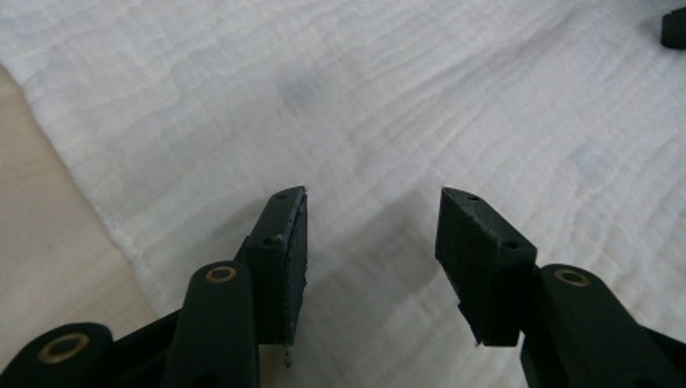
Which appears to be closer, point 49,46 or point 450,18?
point 49,46

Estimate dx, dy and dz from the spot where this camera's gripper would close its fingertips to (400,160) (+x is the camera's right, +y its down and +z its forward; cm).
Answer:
(1.2, -2.0, 1.6)

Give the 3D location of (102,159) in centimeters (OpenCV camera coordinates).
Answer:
(-7.6, -1.1, 11.1)

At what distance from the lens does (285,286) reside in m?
0.069

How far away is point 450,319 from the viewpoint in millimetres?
114

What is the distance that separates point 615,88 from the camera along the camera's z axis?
6.43 inches

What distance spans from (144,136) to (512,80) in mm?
148

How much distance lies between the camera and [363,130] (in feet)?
0.431

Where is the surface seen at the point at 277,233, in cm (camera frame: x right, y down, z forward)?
(-1.3, 0.8, 7.1)

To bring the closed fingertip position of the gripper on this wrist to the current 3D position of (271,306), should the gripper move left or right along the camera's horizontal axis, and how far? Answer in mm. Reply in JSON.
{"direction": "left", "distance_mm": 24}

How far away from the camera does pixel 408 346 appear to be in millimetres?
109

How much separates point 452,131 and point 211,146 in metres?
0.090

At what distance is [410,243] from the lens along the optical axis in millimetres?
120

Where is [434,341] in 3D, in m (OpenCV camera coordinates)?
(0.029, 0.047, 0.111)

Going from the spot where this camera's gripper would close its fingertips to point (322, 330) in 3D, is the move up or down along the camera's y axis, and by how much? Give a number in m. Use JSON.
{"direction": "down", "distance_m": 0.034}

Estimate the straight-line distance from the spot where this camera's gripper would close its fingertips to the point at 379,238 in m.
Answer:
0.010

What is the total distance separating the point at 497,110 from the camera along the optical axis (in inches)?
5.75

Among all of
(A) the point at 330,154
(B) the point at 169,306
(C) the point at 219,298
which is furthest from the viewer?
(A) the point at 330,154

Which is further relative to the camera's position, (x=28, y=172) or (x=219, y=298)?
(x=28, y=172)

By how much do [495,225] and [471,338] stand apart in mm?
55

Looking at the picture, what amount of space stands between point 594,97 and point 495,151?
0.207 ft

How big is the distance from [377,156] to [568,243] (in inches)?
3.13

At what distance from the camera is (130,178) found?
11.0 cm

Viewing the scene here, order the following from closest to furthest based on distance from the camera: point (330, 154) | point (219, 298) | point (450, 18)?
point (219, 298) → point (330, 154) → point (450, 18)

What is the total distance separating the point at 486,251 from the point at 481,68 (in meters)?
0.107

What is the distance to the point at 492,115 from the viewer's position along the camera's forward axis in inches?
5.70
